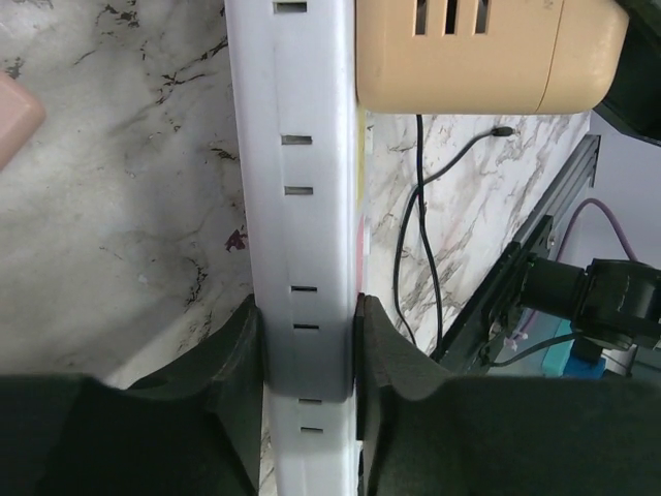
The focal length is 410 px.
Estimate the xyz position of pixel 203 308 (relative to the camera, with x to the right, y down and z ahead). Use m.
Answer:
(-0.052, 0.022, 0.161)

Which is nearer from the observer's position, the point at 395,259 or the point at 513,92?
the point at 513,92

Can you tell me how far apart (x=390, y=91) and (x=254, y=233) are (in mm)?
51

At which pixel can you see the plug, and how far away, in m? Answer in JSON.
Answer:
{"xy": [503, 131], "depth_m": 0.335}

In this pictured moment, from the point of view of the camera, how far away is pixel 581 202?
678mm

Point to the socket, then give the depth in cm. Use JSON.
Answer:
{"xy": [300, 155], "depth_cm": 10.2}

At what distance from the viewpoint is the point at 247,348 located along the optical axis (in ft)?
0.333

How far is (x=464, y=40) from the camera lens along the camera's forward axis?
91mm

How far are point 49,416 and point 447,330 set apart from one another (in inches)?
14.40

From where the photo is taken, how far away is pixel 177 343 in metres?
0.155

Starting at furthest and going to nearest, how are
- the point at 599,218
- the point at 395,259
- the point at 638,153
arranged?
the point at 599,218 → the point at 638,153 → the point at 395,259

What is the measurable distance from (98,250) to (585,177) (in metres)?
0.709

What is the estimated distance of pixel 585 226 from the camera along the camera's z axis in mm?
720

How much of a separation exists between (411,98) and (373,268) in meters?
0.154

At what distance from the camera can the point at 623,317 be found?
38.9 cm

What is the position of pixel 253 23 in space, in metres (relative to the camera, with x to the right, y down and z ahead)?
(-0.018, -0.052, 0.091)

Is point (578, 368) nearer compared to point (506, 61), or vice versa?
point (506, 61)

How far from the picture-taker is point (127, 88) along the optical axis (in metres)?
0.120

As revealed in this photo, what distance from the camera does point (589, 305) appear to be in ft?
1.360
